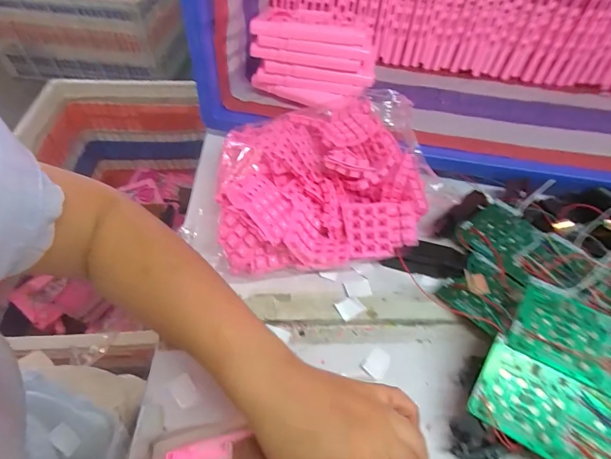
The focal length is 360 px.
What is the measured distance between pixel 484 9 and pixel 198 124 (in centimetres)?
93.0

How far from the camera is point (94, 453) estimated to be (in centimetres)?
36.6

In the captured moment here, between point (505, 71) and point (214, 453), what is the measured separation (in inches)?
29.25

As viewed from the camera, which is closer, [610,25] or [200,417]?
[200,417]

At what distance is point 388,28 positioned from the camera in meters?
0.65

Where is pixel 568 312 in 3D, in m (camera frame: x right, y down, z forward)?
(0.239, 0.075, 0.320)

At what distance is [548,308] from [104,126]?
133.2cm

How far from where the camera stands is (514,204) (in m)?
0.43

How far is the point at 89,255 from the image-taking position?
31.4 cm

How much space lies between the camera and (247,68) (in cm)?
62.5

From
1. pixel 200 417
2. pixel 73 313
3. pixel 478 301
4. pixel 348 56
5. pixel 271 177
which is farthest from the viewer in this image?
pixel 73 313

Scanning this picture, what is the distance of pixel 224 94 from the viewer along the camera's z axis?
0.57 meters

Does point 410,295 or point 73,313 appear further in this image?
point 73,313

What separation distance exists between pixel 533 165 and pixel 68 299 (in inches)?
38.95

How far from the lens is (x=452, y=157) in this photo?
1.650 ft

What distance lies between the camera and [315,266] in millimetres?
395

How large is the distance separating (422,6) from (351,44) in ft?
0.73

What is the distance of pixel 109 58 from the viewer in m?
1.70

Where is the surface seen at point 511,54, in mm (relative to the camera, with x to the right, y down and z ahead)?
(368, -312, 622)

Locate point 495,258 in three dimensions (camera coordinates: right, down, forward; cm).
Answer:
(21.9, 3.3, 40.5)

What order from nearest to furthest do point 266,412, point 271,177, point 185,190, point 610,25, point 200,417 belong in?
point 266,412 < point 200,417 < point 271,177 < point 610,25 < point 185,190

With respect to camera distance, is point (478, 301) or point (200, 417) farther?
point (478, 301)

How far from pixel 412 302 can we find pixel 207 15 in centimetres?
43.5
